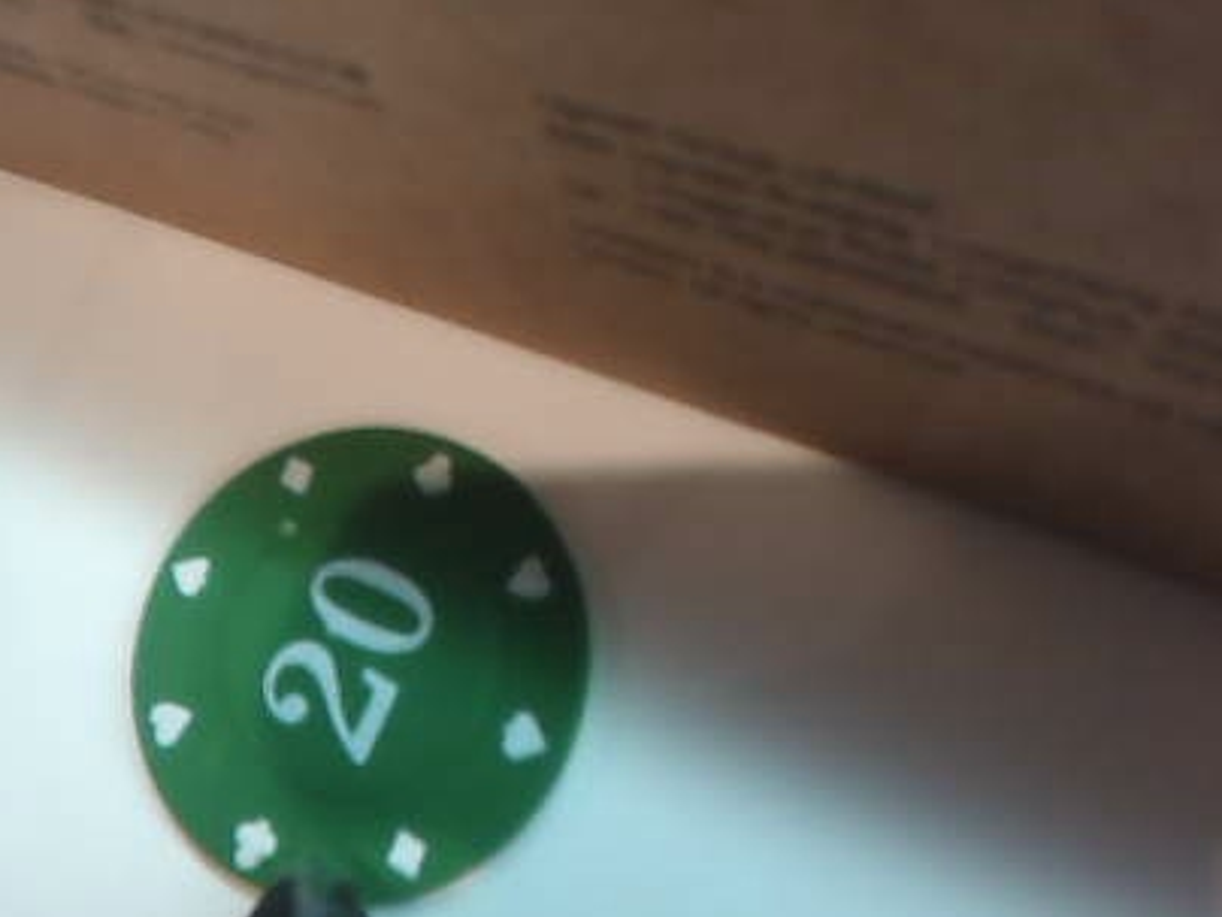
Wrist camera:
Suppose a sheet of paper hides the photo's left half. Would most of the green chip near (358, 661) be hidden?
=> Yes
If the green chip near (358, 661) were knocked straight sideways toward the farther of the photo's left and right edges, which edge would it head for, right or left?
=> Right
